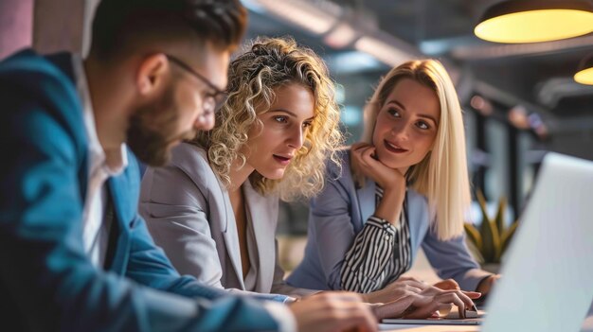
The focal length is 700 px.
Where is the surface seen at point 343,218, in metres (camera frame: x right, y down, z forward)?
(0.16, 0.18, 2.43)

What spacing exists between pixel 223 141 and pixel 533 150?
44.9 feet

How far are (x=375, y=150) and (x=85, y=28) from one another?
78.5 inches

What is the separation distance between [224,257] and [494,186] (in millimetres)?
12900

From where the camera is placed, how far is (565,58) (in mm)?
12109

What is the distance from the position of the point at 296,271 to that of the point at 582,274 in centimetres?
139

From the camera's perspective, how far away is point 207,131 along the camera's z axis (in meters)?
2.12

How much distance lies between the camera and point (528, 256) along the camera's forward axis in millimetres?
1099

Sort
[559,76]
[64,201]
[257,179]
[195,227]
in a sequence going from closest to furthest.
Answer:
1. [64,201]
2. [195,227]
3. [257,179]
4. [559,76]

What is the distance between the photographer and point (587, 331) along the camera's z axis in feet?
5.81

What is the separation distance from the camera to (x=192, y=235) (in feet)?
6.02

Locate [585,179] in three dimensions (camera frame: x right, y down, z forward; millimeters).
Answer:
(519, 24, 1255)

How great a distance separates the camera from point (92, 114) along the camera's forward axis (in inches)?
42.6

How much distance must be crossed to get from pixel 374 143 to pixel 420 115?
0.75ft

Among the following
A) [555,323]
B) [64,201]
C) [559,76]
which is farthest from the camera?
[559,76]

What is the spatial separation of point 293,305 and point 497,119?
12859 mm

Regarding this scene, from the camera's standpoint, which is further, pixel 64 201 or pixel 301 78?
pixel 301 78

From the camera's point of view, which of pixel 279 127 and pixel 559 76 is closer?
pixel 279 127

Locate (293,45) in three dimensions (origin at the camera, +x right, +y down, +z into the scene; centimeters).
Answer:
(-1, -40, 235)

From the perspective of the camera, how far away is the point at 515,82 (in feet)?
43.4

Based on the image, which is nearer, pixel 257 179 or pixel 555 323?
pixel 555 323

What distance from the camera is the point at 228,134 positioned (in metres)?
2.08

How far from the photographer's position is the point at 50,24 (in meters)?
3.85
